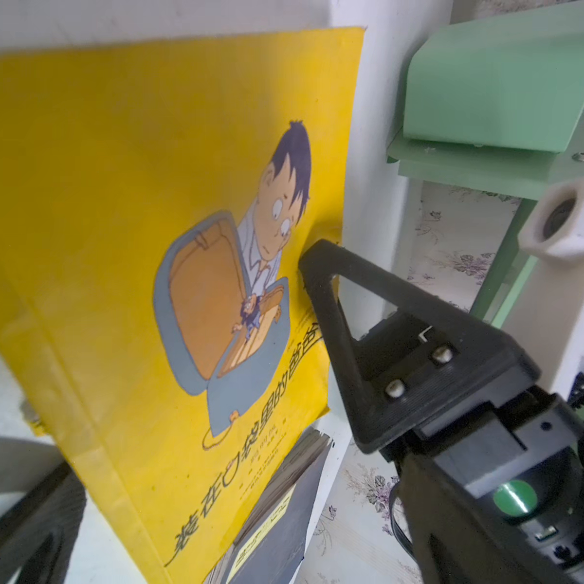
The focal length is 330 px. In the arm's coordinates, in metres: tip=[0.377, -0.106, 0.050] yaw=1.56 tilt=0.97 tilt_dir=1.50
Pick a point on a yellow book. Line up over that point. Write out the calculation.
Yellow book: at (120, 185)
Going straight down, the gripper lands at: (164, 415)
Error right in the picture ≈ -0.002 m
Error up in the picture ≈ 0.074 m
Picture right, in the arm's axes = (cos(yaw), sin(yaw)) = (cos(1.56), sin(1.56)) = (0.011, 1.000)
Picture up, in the arm's axes = (-sin(yaw), cos(yaw)) = (-1.000, 0.011)
Move = error right · picture right + error up · picture up = -0.002 · (0.011, 1.000) + 0.074 · (-1.000, 0.011) = (-0.074, -0.001) m
Goal = tip + move = (0.377, -0.106) + (-0.074, -0.001) = (0.303, -0.107) m
Length of the move = √((-0.074)² + (-0.001)²) = 0.074 m
Lined up already (within 0.02 m)? 0.074 ≥ 0.02, so no
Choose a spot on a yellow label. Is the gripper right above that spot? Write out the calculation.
Yellow label: at (286, 500)
Going straight down, the gripper lands at: (164, 415)
Error right in the picture ≈ 0.102 m
Error up in the picture ≈ -0.195 m
Picture right, in the arm's axes = (cos(yaw), sin(yaw)) = (cos(1.56), sin(1.56)) = (0.011, 1.000)
Picture up, in the arm's axes = (-sin(yaw), cos(yaw)) = (-1.000, 0.011)
Move = error right · picture right + error up · picture up = 0.102 · (0.011, 1.000) + (-0.195) · (-1.000, 0.011) = (0.196, 0.100) m
Goal = tip + move = (0.377, -0.106) + (0.196, 0.100) = (0.573, -0.006) m
Length of the move = √(0.196² + 0.100²) = 0.220 m
Lined up (within 0.02 m)? 0.220 ≥ 0.02, so no
